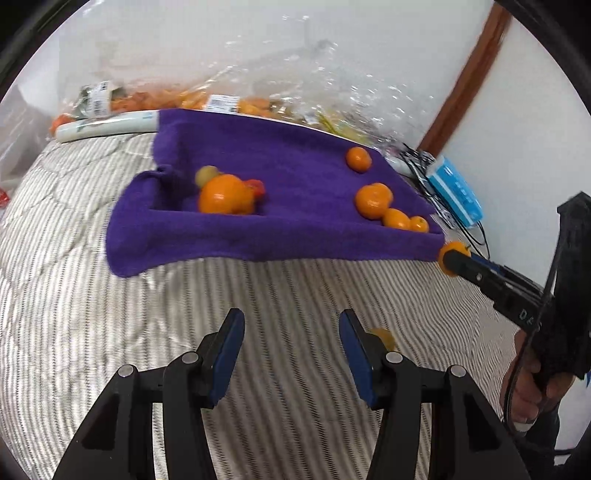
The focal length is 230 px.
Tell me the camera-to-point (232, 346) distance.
9.1 cm
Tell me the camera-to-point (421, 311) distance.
20.9 cm
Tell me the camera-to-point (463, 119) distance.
46.8 cm
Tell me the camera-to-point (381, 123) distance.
35.6 cm
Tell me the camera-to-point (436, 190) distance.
40.5 cm
